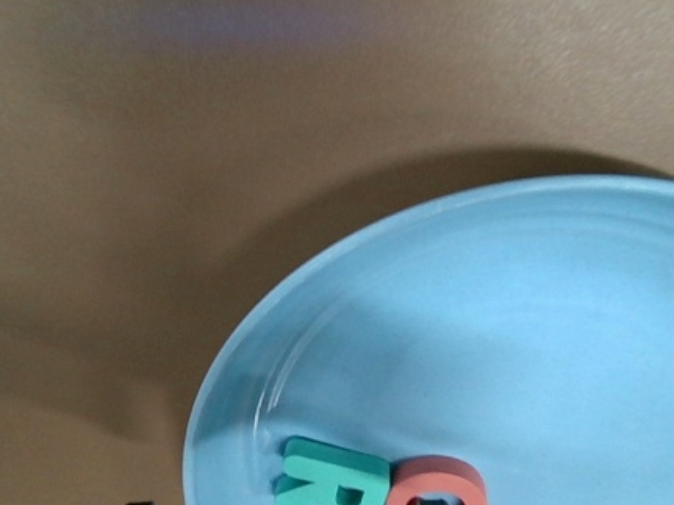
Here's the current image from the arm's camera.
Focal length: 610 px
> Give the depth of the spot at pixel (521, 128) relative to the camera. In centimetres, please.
roughly 14.8 cm
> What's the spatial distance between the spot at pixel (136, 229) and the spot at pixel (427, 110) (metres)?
roughly 0.083 m
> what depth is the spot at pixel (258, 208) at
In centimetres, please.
roughly 16.1 cm
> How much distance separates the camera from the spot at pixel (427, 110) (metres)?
roughly 0.148 m
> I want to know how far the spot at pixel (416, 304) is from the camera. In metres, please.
roughly 0.163 m
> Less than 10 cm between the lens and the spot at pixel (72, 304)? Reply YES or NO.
NO
